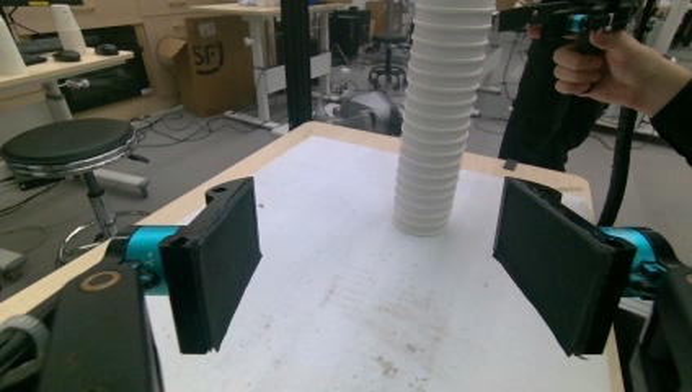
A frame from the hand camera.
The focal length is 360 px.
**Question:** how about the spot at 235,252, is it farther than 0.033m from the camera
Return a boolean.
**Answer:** true

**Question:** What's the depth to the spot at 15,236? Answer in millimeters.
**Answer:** 1445mm

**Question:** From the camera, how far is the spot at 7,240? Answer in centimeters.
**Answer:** 142cm

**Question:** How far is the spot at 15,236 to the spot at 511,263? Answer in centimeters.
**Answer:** 195cm

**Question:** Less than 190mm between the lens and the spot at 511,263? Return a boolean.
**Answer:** true

